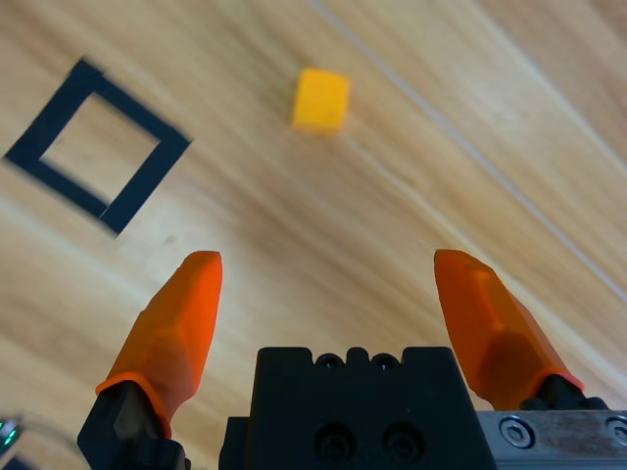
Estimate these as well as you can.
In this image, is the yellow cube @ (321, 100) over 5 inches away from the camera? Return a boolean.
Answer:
True
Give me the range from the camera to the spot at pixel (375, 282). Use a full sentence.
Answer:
The spot at pixel (375, 282) lies at roughly 361 millimeters from the camera.
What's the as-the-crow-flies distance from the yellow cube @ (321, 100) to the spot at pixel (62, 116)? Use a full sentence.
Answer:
The segment joining the yellow cube @ (321, 100) and the spot at pixel (62, 116) has a length of 203 millimeters.
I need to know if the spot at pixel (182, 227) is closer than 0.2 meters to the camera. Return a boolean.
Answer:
False
